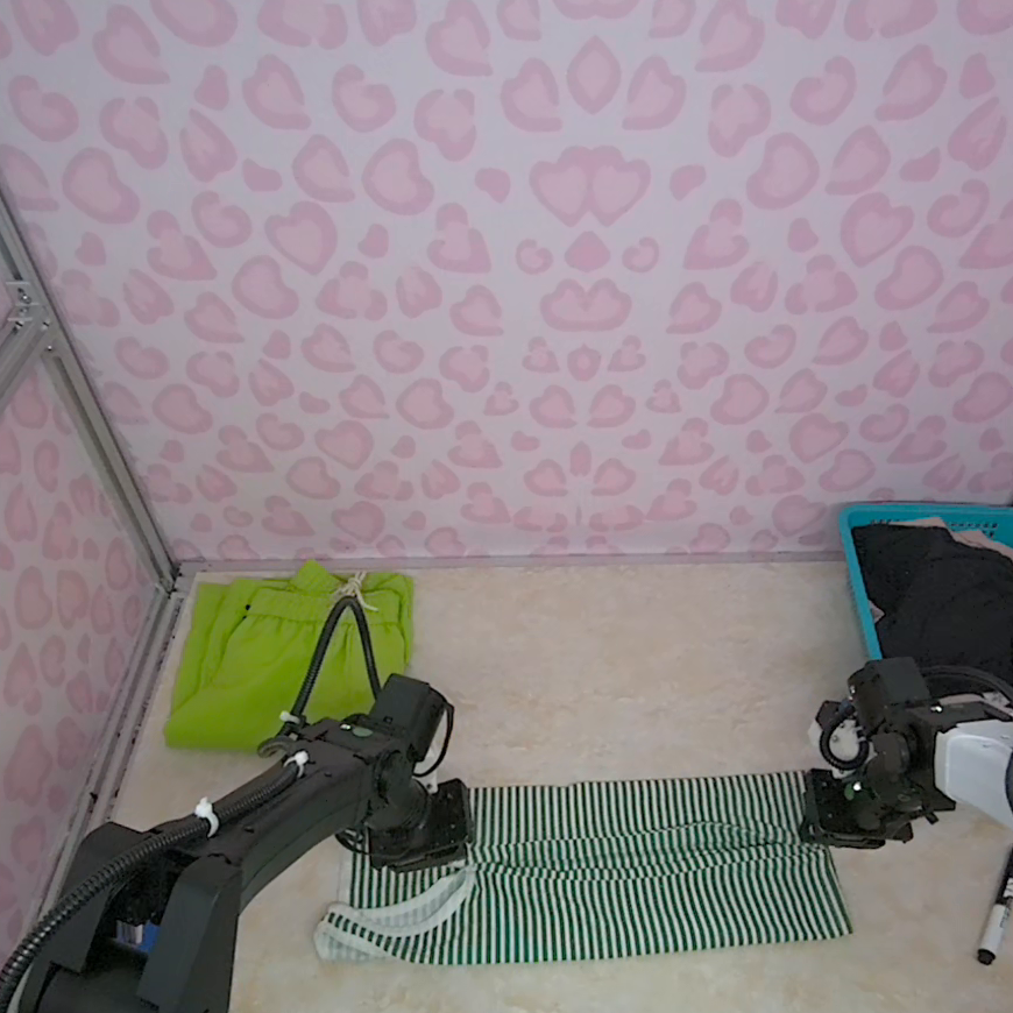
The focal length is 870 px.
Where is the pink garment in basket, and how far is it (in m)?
(973, 536), 1.146 m
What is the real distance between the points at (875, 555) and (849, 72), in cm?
52.7
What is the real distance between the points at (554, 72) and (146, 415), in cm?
62.0
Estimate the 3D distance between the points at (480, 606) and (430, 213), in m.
0.488
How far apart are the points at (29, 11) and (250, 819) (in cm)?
74.9
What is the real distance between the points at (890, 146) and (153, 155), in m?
0.727
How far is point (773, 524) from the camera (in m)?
1.231
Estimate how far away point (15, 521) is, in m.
0.950
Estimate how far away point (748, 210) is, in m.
0.912
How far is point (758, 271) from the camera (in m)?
0.959
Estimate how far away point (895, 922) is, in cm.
90.2
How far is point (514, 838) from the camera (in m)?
0.936
